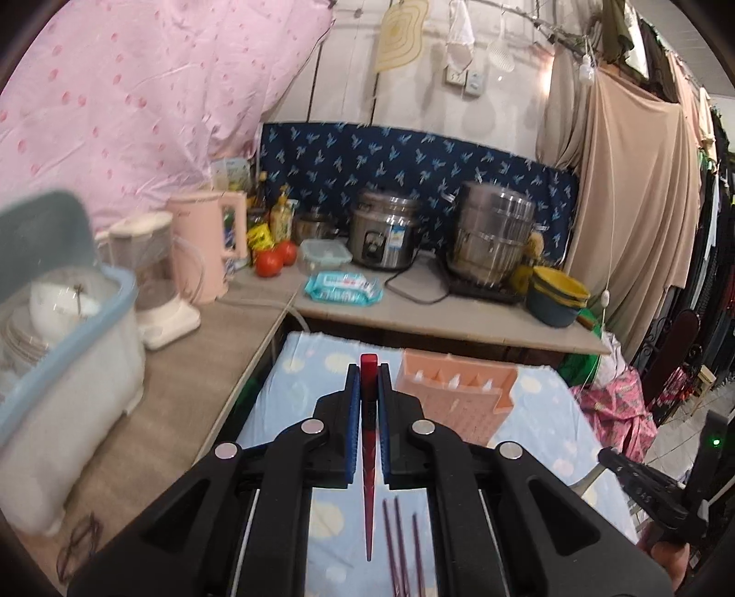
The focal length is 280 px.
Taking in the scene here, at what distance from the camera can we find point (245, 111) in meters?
0.805

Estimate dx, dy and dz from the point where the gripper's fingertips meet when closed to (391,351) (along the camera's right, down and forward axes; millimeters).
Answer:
(52, 84, 492)

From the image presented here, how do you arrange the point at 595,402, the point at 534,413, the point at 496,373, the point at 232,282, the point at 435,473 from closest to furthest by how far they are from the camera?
the point at 435,473, the point at 496,373, the point at 534,413, the point at 232,282, the point at 595,402

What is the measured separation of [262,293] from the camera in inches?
26.24

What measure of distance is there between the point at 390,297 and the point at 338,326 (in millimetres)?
181

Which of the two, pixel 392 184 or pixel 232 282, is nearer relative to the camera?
pixel 232 282

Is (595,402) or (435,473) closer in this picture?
(435,473)

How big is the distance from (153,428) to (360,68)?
141.6 centimetres

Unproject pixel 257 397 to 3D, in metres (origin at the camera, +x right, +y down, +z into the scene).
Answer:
(-0.193, 0.174, 0.443)

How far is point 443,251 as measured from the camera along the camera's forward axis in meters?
1.176

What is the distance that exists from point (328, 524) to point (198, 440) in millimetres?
200

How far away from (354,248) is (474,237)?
0.400 metres

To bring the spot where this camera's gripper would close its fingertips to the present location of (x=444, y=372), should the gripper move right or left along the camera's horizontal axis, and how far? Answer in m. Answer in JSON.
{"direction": "right", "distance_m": 0.114}

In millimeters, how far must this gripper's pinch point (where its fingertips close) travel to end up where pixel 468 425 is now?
317

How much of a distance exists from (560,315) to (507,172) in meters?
0.654

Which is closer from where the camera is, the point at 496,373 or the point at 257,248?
the point at 496,373

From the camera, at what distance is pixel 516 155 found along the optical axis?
3.248ft

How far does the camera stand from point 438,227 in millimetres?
1196

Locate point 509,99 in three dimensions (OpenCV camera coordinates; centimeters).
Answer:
(66.8, -93.9, 97.0)

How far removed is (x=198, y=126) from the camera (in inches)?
24.51

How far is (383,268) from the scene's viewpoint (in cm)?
96.3

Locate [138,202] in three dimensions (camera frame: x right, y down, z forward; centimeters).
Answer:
(-55.0, -22.9, 48.2)

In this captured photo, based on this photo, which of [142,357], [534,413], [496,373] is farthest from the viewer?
[534,413]

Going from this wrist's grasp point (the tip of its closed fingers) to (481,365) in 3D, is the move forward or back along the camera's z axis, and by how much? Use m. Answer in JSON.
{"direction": "forward", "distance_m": 0.262}

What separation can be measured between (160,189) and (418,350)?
0.834m

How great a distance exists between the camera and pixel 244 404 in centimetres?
44.2

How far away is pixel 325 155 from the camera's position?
1.070m
